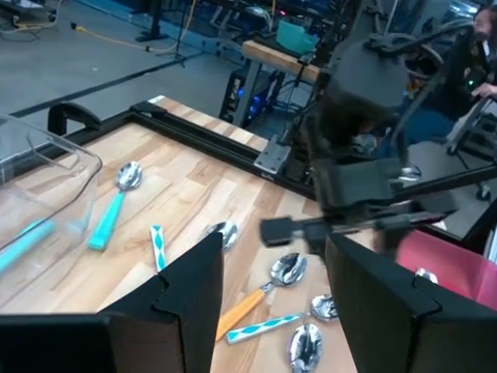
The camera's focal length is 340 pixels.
Q: gripper pushed 10 centimeters where it points... still short of the orange handle located at 233,316?
A: Yep.
Q: At what distance from the camera does the teal handle located at 101,234 appear? Round it.
A: Approximately 43 centimeters.
Q: Camera-to-teal-handled spoon located at 39,229 range? Round it.
A: Approximately 42 centimeters.
Q: alignment move for the orange handle located at 233,316? Round it.
A: Left by 2 centimeters / down by 22 centimeters.
Q: Relative to the TCP, is the teal handle located at 101,234 off to the right?
A: Nope.
Q: What side-to-side motion aligns the claw with the teal-handled spoon located at 39,229? Round it.
A: Left by 27 centimeters.
